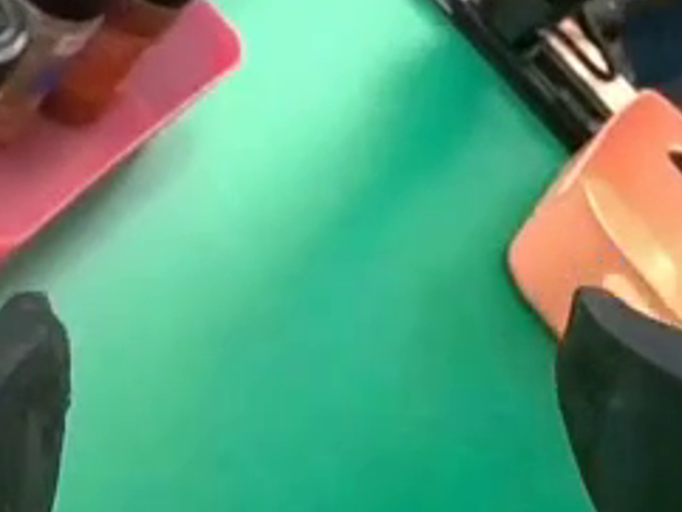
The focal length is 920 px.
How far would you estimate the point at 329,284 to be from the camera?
479 mm

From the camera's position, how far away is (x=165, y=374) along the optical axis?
0.387 metres

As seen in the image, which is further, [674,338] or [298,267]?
[298,267]

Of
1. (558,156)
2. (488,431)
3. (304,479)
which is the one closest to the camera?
(304,479)

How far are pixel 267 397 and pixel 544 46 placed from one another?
44.7 cm

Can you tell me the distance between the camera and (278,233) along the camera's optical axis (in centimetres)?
47.3

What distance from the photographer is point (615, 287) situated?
1.753 feet

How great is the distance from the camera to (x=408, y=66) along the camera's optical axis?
637mm

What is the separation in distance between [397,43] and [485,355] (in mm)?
234

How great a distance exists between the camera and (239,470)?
388mm

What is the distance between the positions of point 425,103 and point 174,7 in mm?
290

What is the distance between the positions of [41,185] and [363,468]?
0.638ft

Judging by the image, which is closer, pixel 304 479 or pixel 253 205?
pixel 304 479

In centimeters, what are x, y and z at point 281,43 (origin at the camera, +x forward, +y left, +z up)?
(55.6, 3.7, 13.0)

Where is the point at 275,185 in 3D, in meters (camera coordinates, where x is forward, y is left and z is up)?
(0.489, 0.036, 0.038)

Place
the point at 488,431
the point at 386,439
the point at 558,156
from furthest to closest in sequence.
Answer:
the point at 558,156, the point at 488,431, the point at 386,439

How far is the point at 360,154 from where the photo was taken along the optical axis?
552 mm

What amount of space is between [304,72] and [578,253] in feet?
0.629

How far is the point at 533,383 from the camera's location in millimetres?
549

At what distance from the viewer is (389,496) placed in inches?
17.14

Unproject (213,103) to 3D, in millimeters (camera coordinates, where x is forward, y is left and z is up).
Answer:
(490, 70, 83)

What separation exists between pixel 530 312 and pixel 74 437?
0.322m

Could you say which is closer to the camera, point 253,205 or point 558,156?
point 253,205
